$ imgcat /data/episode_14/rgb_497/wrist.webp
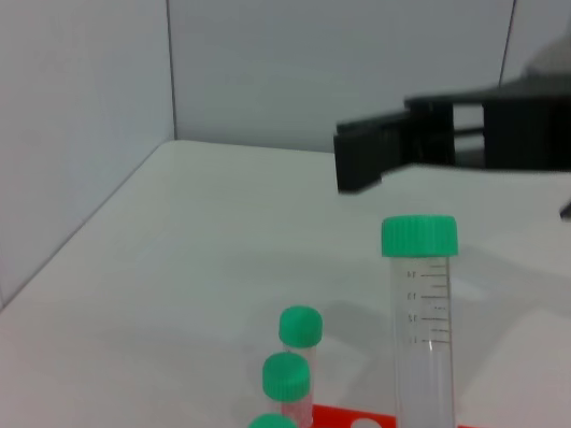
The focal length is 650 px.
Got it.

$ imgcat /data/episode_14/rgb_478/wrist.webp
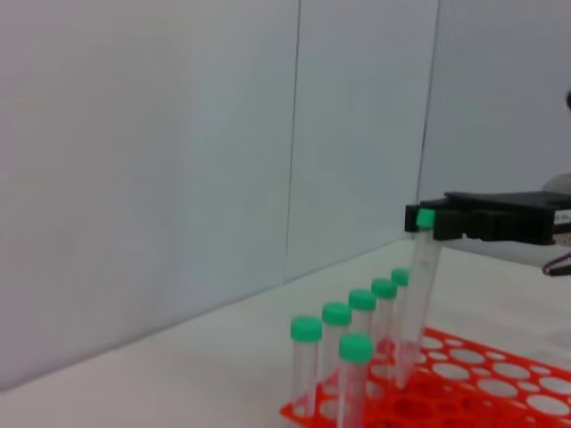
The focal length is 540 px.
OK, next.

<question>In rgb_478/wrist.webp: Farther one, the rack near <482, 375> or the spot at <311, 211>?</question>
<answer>It would be the spot at <311, 211>.</answer>
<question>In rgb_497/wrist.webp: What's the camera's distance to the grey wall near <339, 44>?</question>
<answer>Around 72.5 cm.</answer>
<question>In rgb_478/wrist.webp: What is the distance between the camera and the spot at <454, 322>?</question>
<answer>Looks like 65.8 cm.</answer>
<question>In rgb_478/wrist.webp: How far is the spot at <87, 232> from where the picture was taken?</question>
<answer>It's about 49.4 cm away.</answer>
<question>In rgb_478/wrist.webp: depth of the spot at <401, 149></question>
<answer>The depth is 91.2 cm.</answer>
